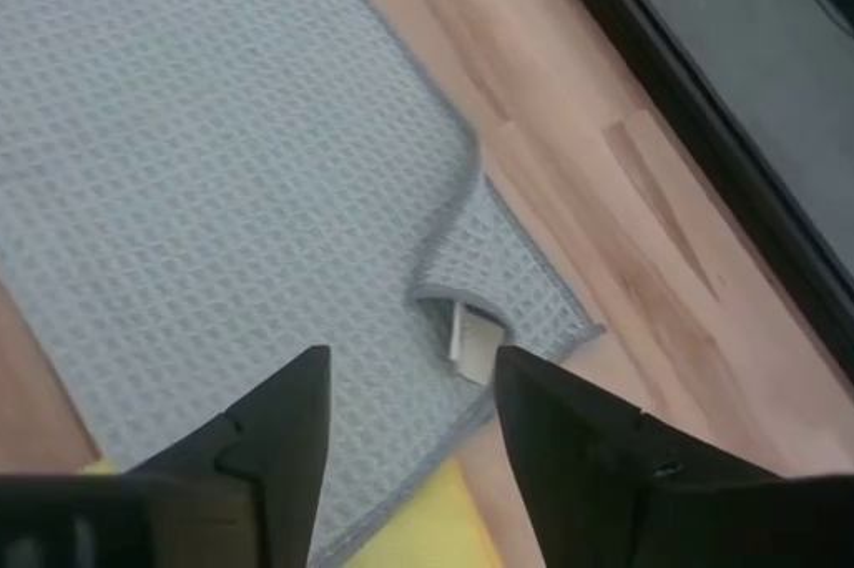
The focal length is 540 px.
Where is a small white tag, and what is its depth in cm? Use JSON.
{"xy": [477, 341], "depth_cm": 22.7}
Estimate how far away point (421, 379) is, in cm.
21.5
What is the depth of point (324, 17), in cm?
26.0
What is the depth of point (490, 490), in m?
0.209
